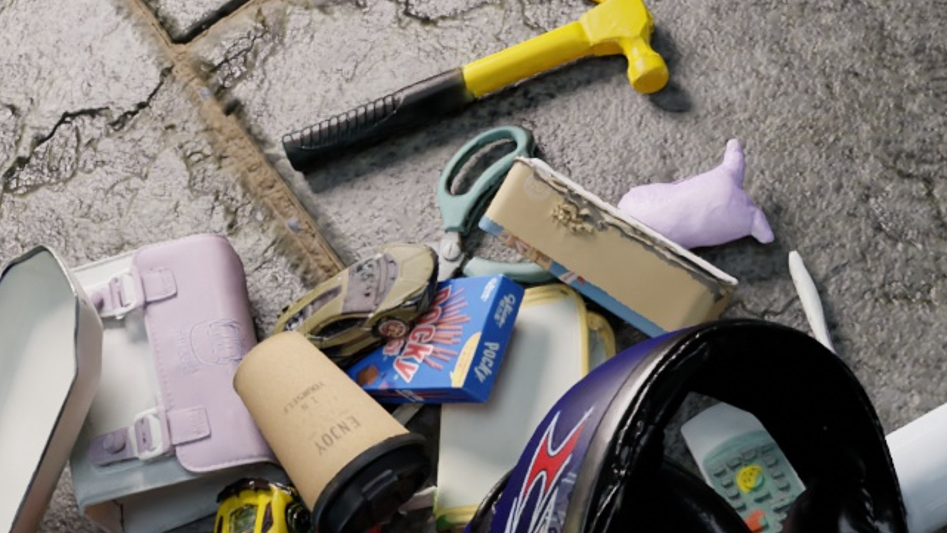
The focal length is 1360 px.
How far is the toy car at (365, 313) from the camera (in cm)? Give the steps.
Edge pixels: (278, 332), (421, 244)
Actual size ≈ 11.8 cm
Apparent size = √((421 - 278)² + (332 - 244)²) = 168 px
Depth = focal length × actual size / apparent size = 1360 × 11.8 / 168 = 95.5 cm
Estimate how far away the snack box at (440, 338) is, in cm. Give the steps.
Edge pixels: (385, 402), (517, 282)
Actual size ≈ 12.3 cm
Apparent size = √((517 - 385)² + (402 - 282)²) = 178 px
Depth = focal length × actual size / apparent size = 1360 × 12.3 / 178 = 94.0 cm
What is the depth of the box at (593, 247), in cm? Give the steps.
Edge pixels: (501, 184), (720, 315)
Actual size ≈ 17.2 cm
Apparent size = √((720 - 501)² + (315 - 184)²) = 255 px
Depth = focal length × actual size / apparent size = 1360 × 17.2 / 255 = 91.7 cm
